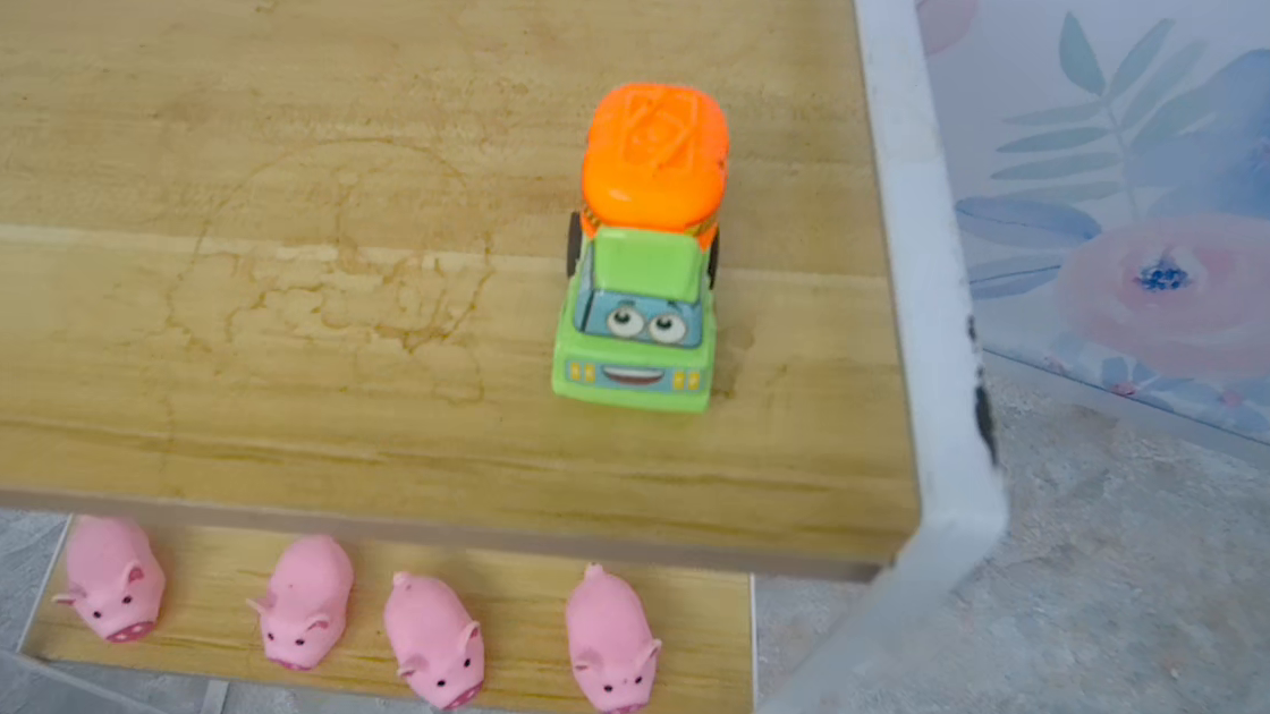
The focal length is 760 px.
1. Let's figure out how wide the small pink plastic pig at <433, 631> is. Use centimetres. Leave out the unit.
3.2
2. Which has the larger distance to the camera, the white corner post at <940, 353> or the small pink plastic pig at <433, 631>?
small pink plastic pig
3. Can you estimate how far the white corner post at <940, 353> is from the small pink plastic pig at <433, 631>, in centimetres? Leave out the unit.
20.4
